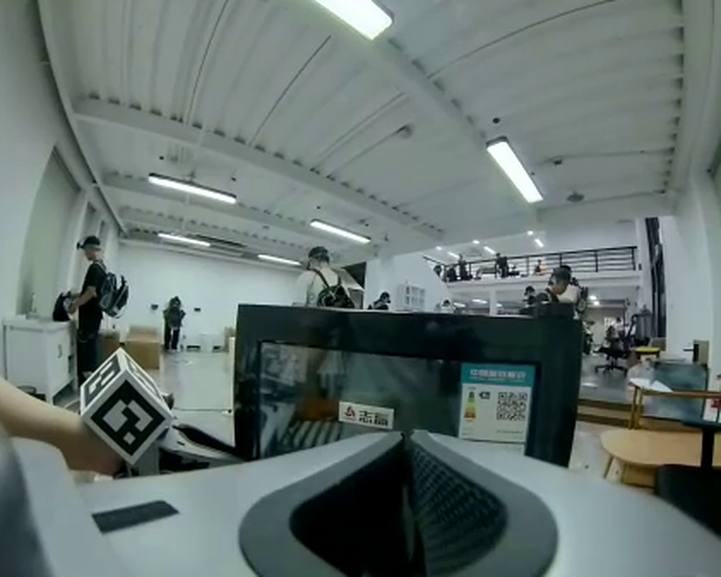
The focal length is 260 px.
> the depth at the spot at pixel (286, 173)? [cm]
300.0
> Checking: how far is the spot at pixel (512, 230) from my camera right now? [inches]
137.3
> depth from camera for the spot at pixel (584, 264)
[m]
3.578
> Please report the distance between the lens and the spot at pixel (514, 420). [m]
0.191
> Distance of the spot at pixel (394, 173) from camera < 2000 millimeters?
No.
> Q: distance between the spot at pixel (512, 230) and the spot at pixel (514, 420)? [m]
4.084
